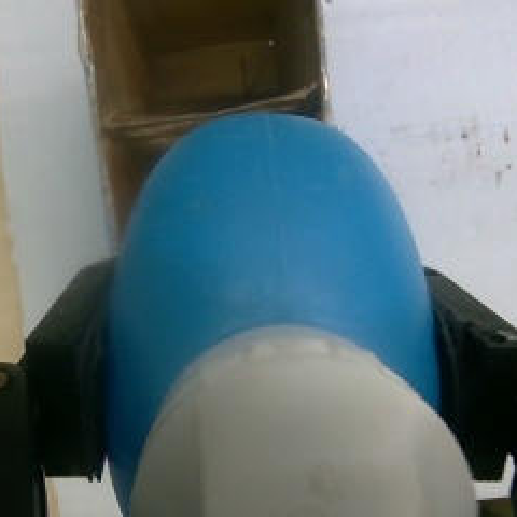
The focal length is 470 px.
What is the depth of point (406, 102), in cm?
36.5
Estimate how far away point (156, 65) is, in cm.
36.6
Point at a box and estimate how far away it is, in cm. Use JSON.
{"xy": [190, 61], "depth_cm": 36.6}
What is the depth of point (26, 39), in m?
0.387
